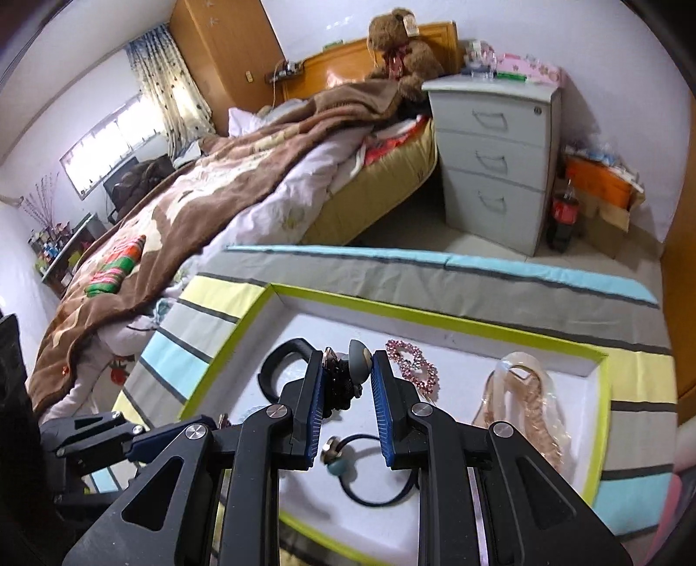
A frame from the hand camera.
Prompt: Next: the spot at pixel (271, 338) or the spot at pixel (387, 182), which is closer to the camera?
Response: spot at pixel (271, 338)

Prompt: depth from camera for the spot at pixel (207, 236)
In cm, please. Roughly is fine.
Response: 55

Prompt: Measure the spot at pixel (206, 309) to the spot at pixel (207, 236), straight line. In cm, please. Roughly is fine.
Response: 32

Prompt: how far away is the spot at pixel (180, 318) from the camera in this shot
In cm, please. Roughly is fine.
Response: 30

Prompt: How far does the camera sit from the spot at pixel (206, 309)? In cm, please. Roughly is fine.
Response: 30

Prompt: Next: the spot at pixel (420, 316) or the spot at pixel (266, 110), which is closer to the camera?
Response: spot at pixel (420, 316)

Prompt: How far off is the spot at pixel (271, 338) from the spot at pixel (387, 182)? In cm, please. Roughly is fine.
Response: 66

